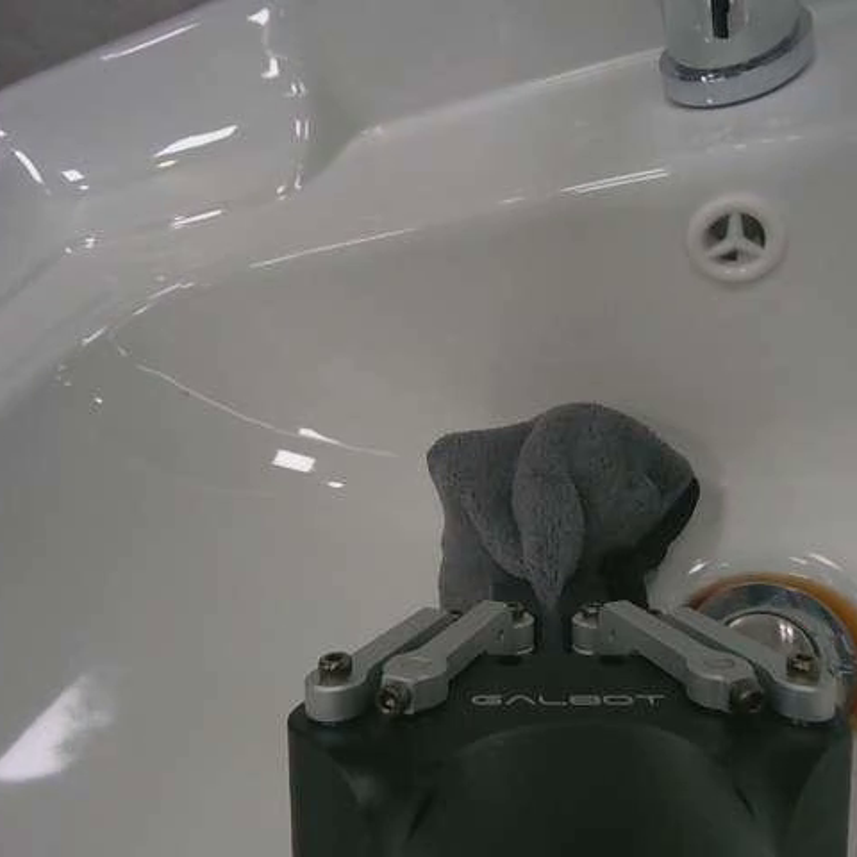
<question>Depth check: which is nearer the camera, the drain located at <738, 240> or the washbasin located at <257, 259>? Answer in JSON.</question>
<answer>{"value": "drain"}</answer>
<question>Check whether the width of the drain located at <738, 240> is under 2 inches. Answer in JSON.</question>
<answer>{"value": true}</answer>
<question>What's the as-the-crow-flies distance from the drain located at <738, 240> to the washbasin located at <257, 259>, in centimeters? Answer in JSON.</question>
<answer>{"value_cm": 18.4}</answer>
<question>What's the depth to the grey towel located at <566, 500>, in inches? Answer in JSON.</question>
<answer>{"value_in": 7.5}</answer>
